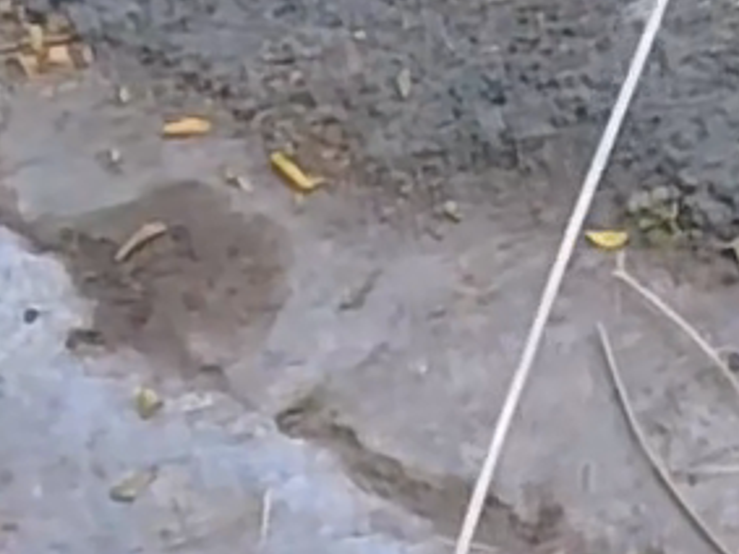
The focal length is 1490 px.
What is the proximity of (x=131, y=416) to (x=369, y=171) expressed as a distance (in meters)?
0.38

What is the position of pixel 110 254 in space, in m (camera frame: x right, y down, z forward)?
(-0.275, -0.023, 1.604)

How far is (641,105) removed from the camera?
61.24 inches

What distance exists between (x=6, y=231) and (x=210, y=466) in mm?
440

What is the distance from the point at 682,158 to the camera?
58.89 inches

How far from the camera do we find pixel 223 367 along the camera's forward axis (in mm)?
1455

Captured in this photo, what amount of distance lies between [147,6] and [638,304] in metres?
0.75

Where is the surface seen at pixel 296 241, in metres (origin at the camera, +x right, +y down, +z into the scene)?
(-0.076, -0.036, 1.559)

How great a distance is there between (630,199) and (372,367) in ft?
1.03

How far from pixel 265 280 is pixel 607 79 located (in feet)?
1.38

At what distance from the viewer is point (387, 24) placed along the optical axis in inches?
67.45

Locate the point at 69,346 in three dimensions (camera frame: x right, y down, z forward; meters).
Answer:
(-0.300, 0.070, 1.500)

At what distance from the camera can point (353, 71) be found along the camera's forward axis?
5.507 feet

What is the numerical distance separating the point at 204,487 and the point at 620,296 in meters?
0.43

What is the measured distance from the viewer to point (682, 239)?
4.738 feet

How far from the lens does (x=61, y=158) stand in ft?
5.59

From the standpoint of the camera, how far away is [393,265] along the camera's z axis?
1509mm

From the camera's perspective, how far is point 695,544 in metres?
1.21
